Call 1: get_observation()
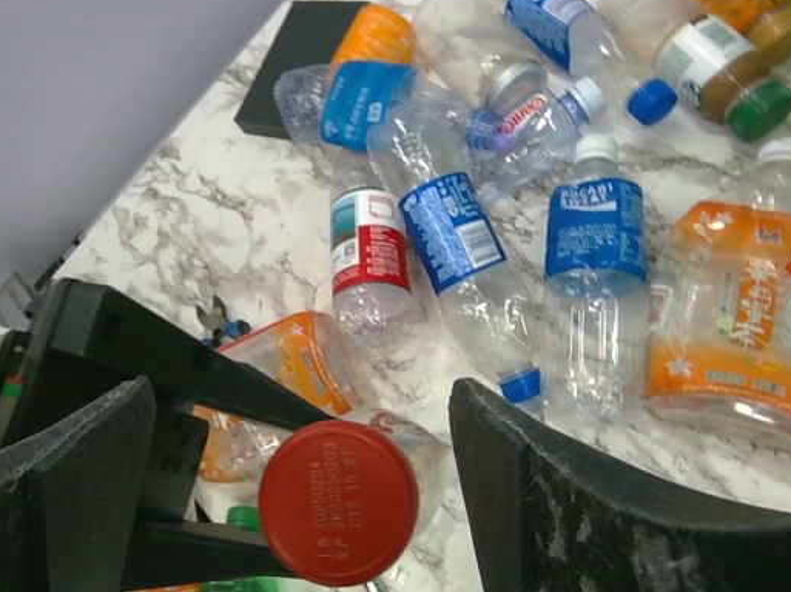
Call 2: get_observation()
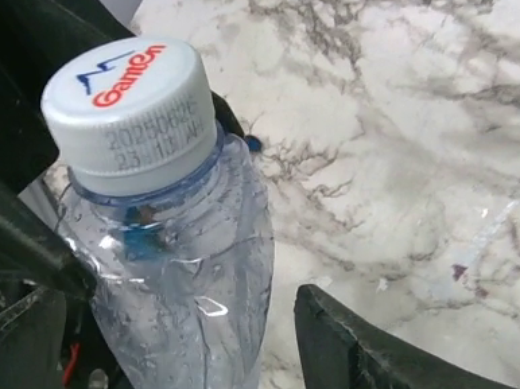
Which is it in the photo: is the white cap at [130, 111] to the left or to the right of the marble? Left
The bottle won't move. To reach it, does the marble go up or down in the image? Down
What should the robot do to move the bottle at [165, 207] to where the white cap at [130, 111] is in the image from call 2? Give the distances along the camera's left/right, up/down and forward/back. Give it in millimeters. 5 millimeters left, 16 millimeters up, 12 millimeters back
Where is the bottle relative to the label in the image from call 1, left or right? Right
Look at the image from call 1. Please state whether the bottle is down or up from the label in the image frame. Up
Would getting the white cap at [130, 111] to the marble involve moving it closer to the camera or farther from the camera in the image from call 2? Farther
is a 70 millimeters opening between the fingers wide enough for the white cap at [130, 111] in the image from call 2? Yep
